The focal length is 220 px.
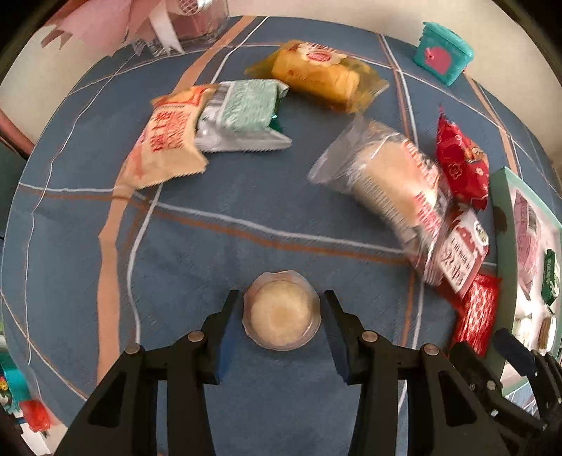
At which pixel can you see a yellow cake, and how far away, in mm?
[315,74], 126 mm

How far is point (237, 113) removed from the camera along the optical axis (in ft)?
0.41

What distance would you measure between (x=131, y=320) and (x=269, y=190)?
134mm

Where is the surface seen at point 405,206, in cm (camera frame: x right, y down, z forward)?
(6.1, -1.7, 9.2)

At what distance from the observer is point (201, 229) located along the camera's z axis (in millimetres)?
133

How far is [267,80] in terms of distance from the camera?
0.446 feet

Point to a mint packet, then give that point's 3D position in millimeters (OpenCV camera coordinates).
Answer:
(246, 113), at (-23, -86, 125)

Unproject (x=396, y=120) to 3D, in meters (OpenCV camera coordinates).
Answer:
(0.106, -0.110, 0.153)

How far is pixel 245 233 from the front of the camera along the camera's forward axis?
0.13 meters

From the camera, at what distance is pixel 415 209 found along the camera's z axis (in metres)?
0.09

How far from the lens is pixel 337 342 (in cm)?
8.1

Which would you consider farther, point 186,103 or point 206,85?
point 206,85

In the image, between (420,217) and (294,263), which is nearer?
(420,217)

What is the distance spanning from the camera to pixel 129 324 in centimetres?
11.8

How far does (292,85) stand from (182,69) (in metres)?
0.15

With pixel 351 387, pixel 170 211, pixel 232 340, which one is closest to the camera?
pixel 232 340

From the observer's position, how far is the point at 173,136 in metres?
0.11

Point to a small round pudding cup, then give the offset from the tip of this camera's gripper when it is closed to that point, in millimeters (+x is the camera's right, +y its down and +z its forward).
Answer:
[281, 309], offset (1, -2, -32)

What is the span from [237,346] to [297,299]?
5.0 cm

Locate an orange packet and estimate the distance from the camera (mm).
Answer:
[164, 140], 108 mm

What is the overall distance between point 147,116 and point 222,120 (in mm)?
108
